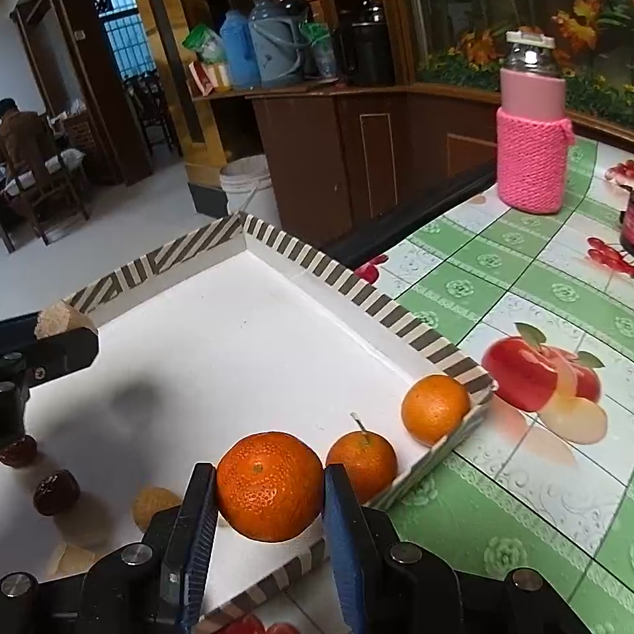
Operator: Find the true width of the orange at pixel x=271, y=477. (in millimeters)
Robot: 30 mm
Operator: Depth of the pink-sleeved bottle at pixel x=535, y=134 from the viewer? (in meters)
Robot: 0.263 m
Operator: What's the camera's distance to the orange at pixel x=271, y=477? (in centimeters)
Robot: 10.8 cm
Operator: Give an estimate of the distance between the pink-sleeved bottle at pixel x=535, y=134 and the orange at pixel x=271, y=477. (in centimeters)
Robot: 38.4 cm
